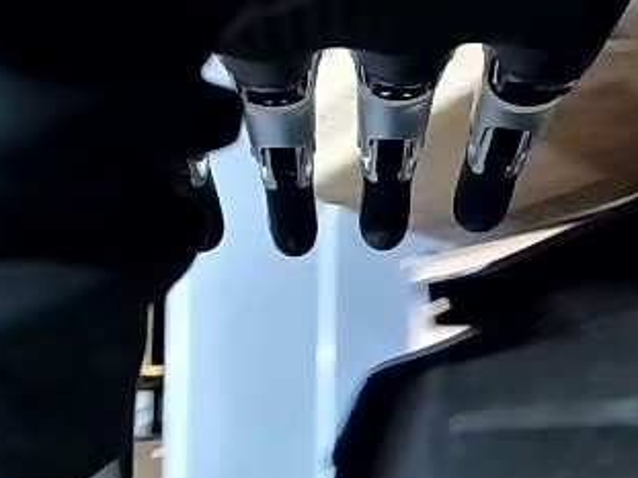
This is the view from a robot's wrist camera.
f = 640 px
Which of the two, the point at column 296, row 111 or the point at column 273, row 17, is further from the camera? The point at column 296, row 111
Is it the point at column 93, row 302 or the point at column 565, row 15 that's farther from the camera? The point at column 565, row 15
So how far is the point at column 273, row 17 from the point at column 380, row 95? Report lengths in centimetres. 5.5 centimeters
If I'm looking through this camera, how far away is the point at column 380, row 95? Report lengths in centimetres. 12.1 centimeters
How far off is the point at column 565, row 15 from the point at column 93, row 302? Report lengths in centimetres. 5.9 centimeters
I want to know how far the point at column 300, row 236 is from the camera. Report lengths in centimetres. 16.3 centimeters
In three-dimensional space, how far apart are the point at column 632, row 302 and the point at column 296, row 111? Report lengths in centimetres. 9.8 centimeters
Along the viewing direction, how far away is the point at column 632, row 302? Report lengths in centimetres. 16.0 centimeters
